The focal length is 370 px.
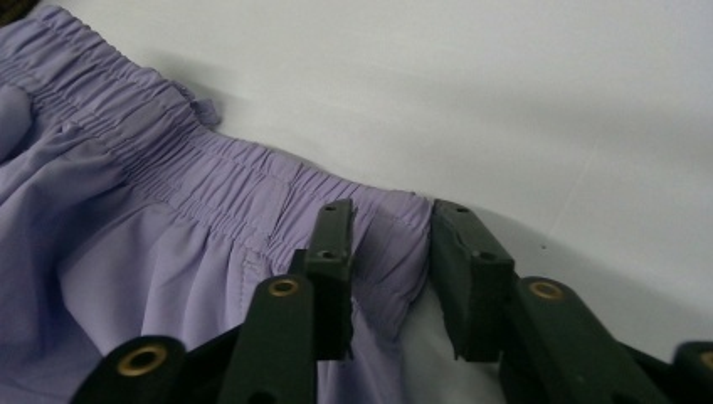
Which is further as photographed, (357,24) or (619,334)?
(357,24)

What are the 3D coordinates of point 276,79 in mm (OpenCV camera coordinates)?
(-36, -56, 166)

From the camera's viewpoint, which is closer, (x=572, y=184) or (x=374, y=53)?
(x=572, y=184)

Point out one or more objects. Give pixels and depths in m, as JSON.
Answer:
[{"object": "elastic waistband", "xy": [253, 180], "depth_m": 0.140}]

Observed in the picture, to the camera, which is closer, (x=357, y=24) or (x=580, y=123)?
(x=580, y=123)

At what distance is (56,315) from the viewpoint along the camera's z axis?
0.153 meters

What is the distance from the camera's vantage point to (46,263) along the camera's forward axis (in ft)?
0.486

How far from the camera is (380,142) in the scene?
135 mm

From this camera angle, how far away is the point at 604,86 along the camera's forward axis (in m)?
0.115

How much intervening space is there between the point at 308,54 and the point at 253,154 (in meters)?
0.055

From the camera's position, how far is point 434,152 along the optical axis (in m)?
0.126

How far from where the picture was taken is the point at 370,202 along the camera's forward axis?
10.8 cm

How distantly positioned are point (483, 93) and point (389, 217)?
63 mm

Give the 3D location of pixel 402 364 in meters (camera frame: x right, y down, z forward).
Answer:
(0.012, 0.041, 0.092)

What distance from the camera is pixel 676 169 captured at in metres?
0.100

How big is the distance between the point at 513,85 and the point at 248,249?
10.8 cm

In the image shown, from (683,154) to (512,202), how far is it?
4.7 centimetres

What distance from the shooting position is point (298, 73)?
16.3cm
